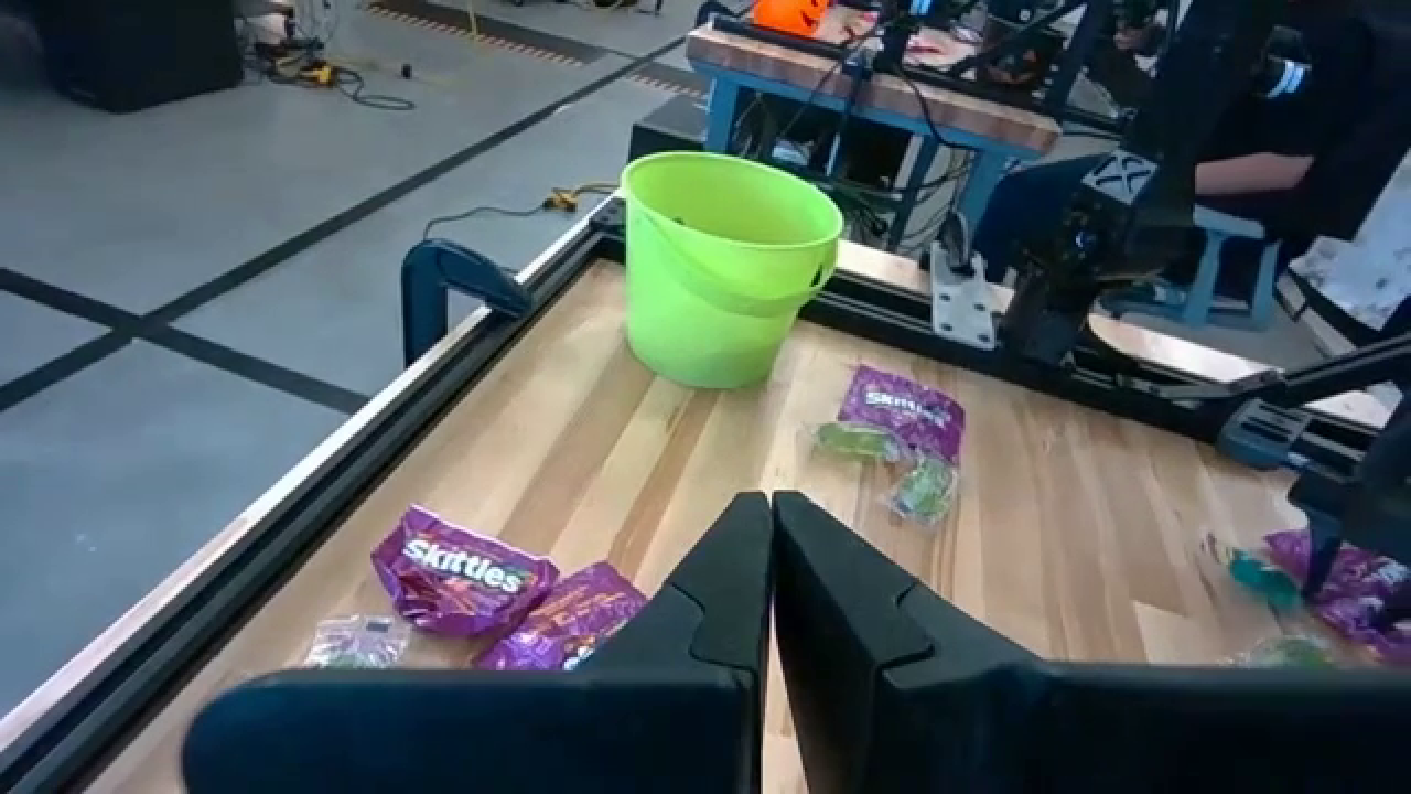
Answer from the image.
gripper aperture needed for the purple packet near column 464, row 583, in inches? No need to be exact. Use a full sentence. A grasp on the purple packet near column 464, row 583 requires a jaw opening of about 3 in.
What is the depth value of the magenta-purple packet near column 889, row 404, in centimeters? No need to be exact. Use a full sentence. From where the picture was taken, the magenta-purple packet near column 889, row 404 is about 50 cm away.
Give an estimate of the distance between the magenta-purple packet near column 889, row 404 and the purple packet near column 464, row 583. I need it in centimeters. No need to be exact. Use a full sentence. From the magenta-purple packet near column 889, row 404 to the purple packet near column 464, row 583 it is 31 cm.
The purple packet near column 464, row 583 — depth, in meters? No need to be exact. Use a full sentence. The depth of the purple packet near column 464, row 583 is 0.32 m.
